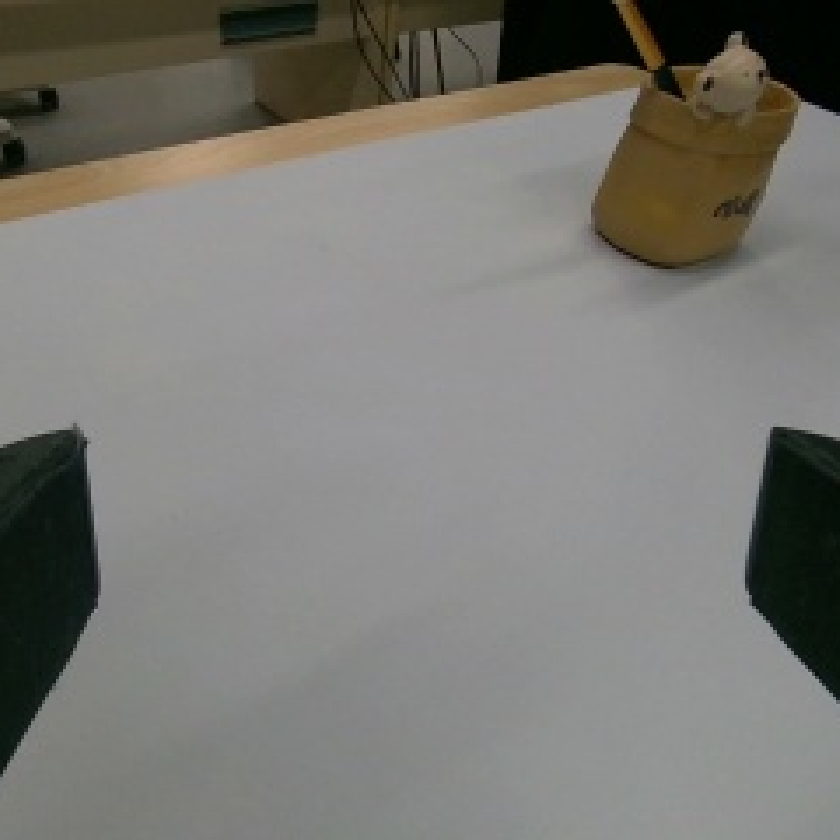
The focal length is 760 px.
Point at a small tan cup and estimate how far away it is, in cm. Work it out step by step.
Position in the image: (680, 194)
Edges: (625, 134), (764, 193)
Span in the image = sqrt((764 - 625)^2 + (193 - 134)^2) = 151 px
Real span: about 7.2 cm
Depth = focal length * real span / span in the image = 760 * 7.2 / 151 = 36.2 cm
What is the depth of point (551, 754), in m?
0.196
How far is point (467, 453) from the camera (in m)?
0.277
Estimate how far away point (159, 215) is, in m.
0.398
